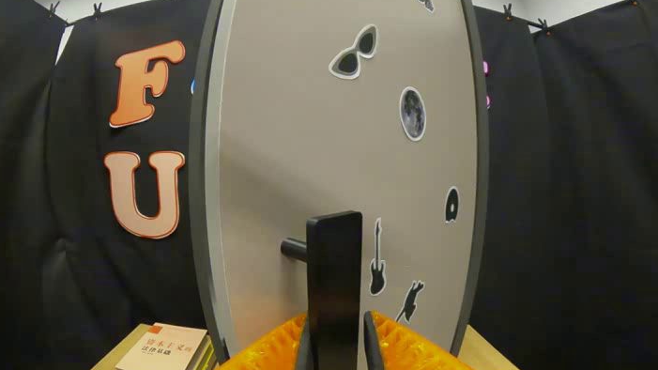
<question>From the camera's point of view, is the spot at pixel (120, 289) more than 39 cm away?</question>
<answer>yes</answer>
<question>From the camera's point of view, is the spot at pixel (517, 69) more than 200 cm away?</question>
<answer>no</answer>
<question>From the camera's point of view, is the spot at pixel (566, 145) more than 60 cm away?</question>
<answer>yes</answer>
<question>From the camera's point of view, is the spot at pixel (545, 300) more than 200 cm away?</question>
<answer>no</answer>
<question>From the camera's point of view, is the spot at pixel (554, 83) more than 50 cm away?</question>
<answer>yes</answer>
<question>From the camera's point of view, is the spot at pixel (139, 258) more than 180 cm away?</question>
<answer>no</answer>
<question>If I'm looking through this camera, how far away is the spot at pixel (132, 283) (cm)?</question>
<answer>It's 81.7 cm away.</answer>
